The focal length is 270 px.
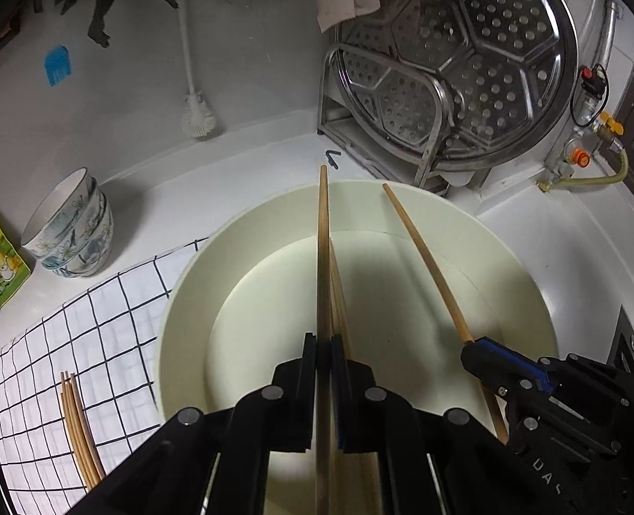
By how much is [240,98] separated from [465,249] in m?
0.34

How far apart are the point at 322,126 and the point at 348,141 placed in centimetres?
6.5

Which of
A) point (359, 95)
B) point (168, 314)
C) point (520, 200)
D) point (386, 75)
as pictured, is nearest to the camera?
point (168, 314)

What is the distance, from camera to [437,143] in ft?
0.77

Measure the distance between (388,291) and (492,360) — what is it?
119 mm

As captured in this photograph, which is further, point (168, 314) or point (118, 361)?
point (118, 361)

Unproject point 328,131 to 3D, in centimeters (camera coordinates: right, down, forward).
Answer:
(1.8, -20.0, 39.0)

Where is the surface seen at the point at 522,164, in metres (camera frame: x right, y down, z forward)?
(0.345, -0.166, 0.336)

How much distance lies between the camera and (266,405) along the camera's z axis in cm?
6.8

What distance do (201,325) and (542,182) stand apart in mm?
625

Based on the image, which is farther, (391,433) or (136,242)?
(136,242)

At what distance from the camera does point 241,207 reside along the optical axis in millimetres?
311

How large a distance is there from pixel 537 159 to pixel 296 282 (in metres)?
0.54

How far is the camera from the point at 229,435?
55 millimetres

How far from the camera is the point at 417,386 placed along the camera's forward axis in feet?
0.58

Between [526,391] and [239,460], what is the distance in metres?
0.12

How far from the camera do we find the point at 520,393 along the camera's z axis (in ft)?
0.28

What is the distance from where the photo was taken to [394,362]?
189mm

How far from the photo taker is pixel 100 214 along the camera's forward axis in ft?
0.71

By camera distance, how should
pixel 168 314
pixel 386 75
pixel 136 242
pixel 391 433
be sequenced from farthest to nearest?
pixel 136 242 → pixel 386 75 → pixel 168 314 → pixel 391 433

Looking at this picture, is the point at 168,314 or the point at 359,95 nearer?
the point at 168,314

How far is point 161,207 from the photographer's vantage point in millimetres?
308

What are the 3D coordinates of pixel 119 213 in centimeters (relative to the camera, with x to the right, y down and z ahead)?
(-27.9, -6.6, 30.1)
